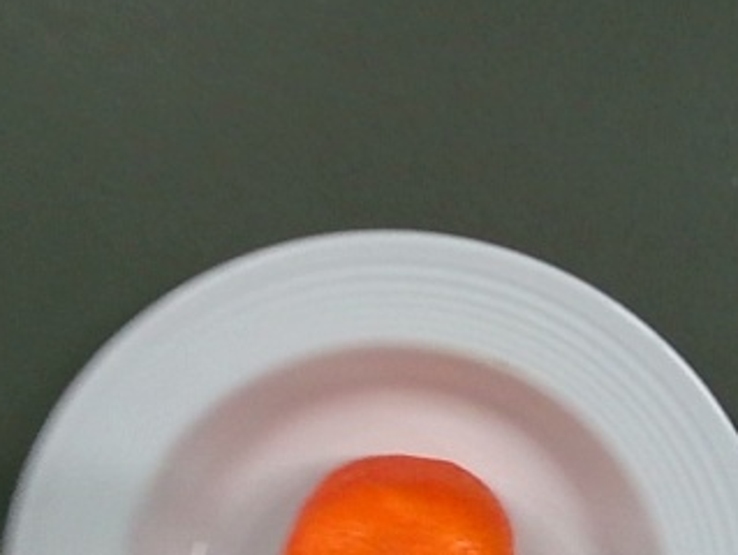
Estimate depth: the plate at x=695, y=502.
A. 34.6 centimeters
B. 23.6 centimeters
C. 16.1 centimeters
B. 23.6 centimeters
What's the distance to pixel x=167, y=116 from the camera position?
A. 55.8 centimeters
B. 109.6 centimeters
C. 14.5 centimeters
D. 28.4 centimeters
D. 28.4 centimeters
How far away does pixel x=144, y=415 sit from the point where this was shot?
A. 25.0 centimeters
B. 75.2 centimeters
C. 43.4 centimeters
A. 25.0 centimeters
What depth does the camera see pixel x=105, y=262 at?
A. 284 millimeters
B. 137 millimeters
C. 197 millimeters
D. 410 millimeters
A. 284 millimeters
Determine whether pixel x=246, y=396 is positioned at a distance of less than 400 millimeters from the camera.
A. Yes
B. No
A. Yes
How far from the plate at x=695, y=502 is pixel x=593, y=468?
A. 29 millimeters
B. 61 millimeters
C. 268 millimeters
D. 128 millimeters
A. 29 millimeters
